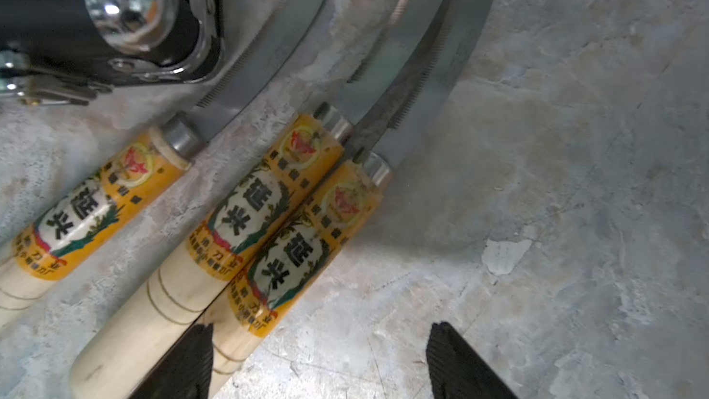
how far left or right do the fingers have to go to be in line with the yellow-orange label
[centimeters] left by 8.5
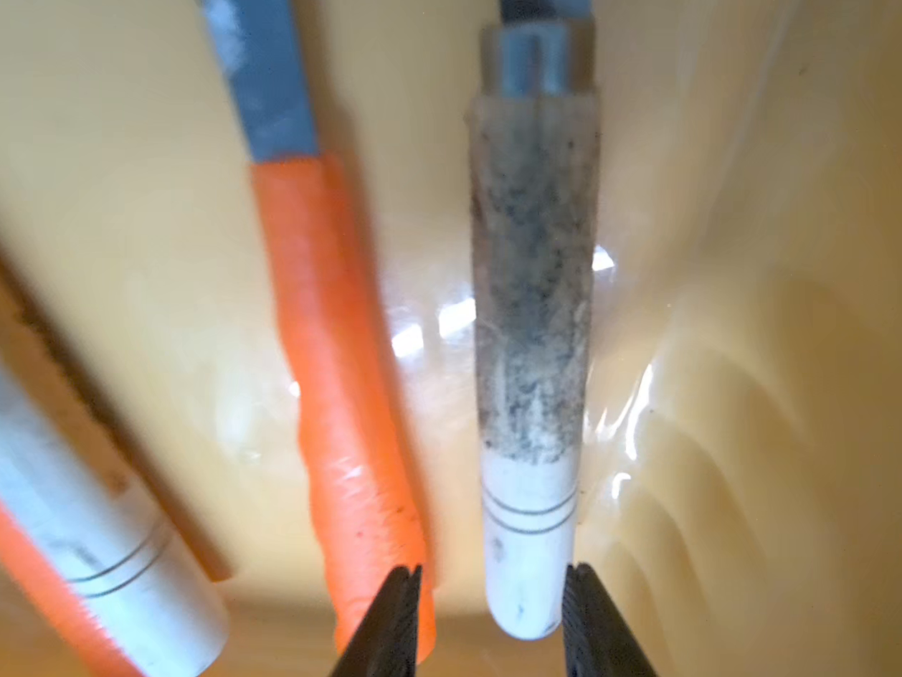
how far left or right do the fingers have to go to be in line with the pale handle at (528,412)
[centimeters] right by 0.8
